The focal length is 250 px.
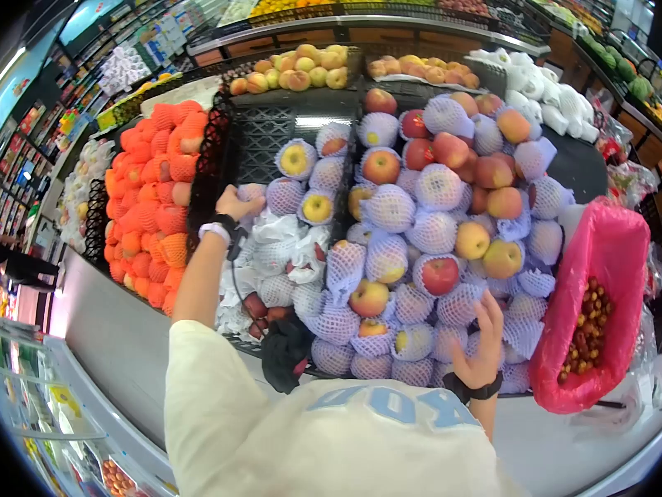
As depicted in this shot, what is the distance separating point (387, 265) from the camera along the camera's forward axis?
409 millimetres

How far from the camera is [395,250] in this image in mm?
412

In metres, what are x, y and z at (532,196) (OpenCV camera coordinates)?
(0.382, -0.094, 0.360)

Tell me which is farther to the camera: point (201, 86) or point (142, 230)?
point (201, 86)

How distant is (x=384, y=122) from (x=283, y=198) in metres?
0.26

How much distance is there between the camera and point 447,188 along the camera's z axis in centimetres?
38.4

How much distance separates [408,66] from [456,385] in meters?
0.92

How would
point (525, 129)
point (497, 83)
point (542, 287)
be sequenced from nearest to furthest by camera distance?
point (542, 287)
point (525, 129)
point (497, 83)

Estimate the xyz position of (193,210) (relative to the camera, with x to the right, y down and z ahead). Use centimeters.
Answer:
(-34.4, -9.0, 56.1)

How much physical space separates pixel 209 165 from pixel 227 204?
207 millimetres

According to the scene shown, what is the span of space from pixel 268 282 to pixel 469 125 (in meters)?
0.53

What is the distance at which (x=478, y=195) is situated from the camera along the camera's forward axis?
44.2 cm

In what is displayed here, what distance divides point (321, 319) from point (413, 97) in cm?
55.0

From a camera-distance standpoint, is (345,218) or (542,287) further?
(345,218)

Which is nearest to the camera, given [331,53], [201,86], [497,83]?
[497,83]

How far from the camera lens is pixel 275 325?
20.55 inches

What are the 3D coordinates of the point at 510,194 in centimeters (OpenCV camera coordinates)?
(31.8, -9.2, 36.1)

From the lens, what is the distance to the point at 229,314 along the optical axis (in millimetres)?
579

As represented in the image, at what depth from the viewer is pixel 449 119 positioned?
38.0 cm

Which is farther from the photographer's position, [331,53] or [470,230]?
[331,53]

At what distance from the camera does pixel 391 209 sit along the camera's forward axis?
41.0cm

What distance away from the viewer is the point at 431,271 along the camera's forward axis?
0.40m

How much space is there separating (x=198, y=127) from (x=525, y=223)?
749 millimetres
